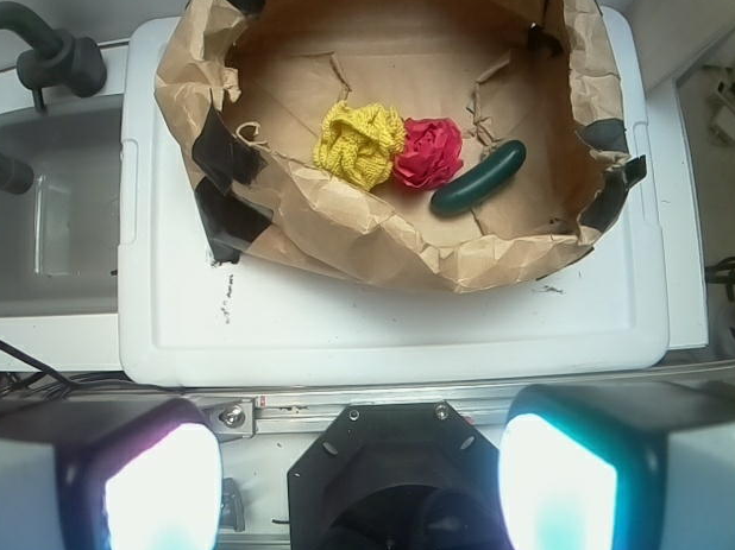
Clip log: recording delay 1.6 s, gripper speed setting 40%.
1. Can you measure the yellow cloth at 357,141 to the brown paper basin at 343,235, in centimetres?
8.9 centimeters
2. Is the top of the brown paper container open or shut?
Open
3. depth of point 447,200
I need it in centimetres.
27.7 centimeters
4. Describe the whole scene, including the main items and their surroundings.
An open brown paper container patched with black tape sits on a white plastic surface, holding a crumpled yellow cloth, a crumpled red item and a dark green cucumber-shaped object. A grey sink with a dark faucet is on the left. Dark gripper parts with two brightly glowing areas are at the bottom.
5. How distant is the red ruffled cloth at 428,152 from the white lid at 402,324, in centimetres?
12.0 centimeters
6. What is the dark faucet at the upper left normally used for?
Dispensing water
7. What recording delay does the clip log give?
1.6 s
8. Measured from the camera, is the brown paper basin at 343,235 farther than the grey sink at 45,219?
No
